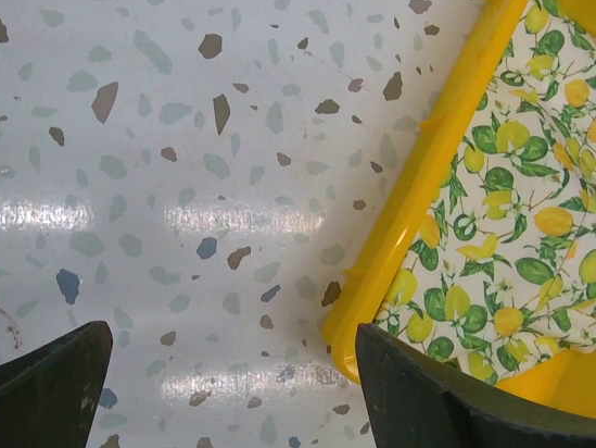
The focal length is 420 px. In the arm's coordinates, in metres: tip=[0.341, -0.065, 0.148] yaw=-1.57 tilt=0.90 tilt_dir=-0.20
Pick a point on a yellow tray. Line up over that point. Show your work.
Yellow tray: pixel (382, 254)
Going straight down, the gripper lands at: (190, 305)
Gap right in the image ≈ 0.106 m
Gap up in the image ≈ 0.032 m
Image right, in the arm's axes = (cos(yaw), sin(yaw)) = (cos(-1.57), sin(-1.57)) = (0.001, -1.000)
Image up, in the arm's axes = (-sin(yaw), cos(yaw)) = (1.000, 0.001)
Move = gap right · image right + gap up · image up = 0.106 · (0.001, -1.000) + 0.032 · (1.000, 0.001) = (0.032, -0.106) m
Target = tip + move = (0.341, -0.065) + (0.032, -0.106) = (0.373, -0.171) m
Length of the move = √(0.032² + (-0.106)²) = 0.111 m
Already lined up (within 0.02 m)? 0.111 ≥ 0.02, so no
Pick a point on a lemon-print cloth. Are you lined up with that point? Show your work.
Lemon-print cloth: pixel (493, 289)
Going straight down, the gripper lands at: (190, 305)
Gap right in the image ≈ 0.204 m
Gap up in the image ≈ 0.010 m
Image right, in the arm's axes = (cos(yaw), sin(yaw)) = (cos(-1.57), sin(-1.57)) = (0.001, -1.000)
Image up, in the arm's axes = (-sin(yaw), cos(yaw)) = (1.000, 0.001)
Move = gap right · image right + gap up · image up = 0.204 · (0.001, -1.000) + 0.010 · (1.000, 0.001) = (0.010, -0.204) m
Target = tip + move = (0.341, -0.065) + (0.010, -0.204) = (0.351, -0.269) m
Length of the move = √(0.010² + (-0.204)²) = 0.204 m
Lined up (within 0.02 m)? 0.204 ≥ 0.02, so no
